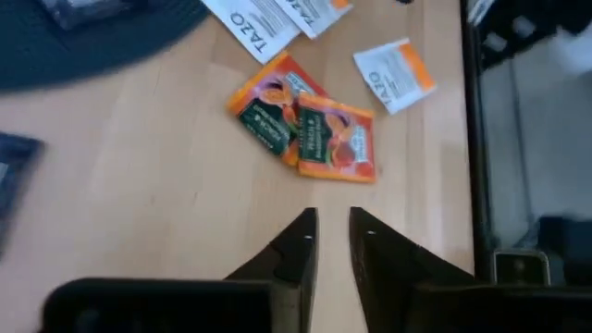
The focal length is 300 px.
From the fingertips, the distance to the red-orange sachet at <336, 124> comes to 0.147 m.
